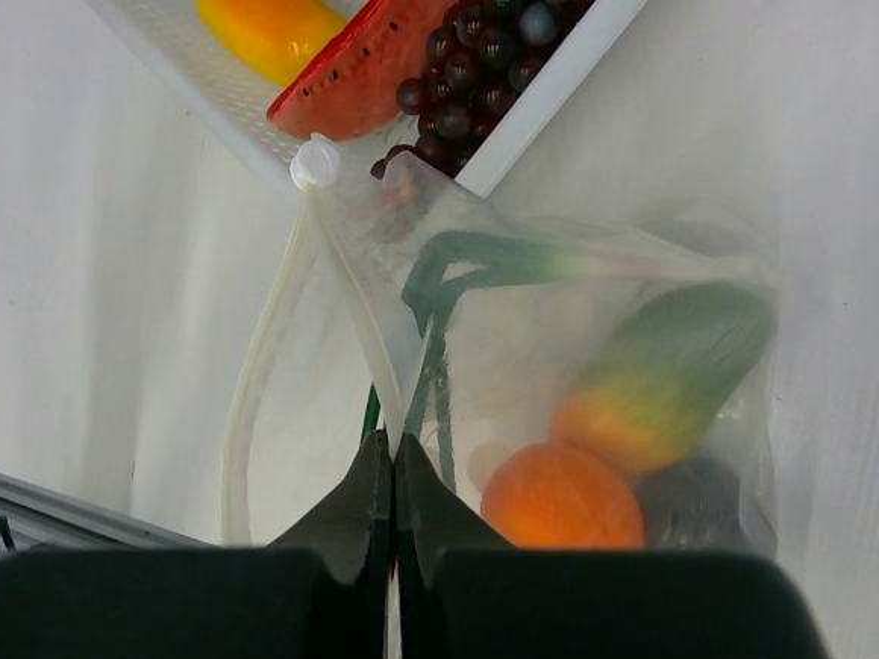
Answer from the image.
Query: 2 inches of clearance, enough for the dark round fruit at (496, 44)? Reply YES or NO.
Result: YES
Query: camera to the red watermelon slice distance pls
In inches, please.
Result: 13.4
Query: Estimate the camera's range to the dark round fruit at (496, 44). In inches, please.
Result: 11.5
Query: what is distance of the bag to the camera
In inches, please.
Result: 13.3
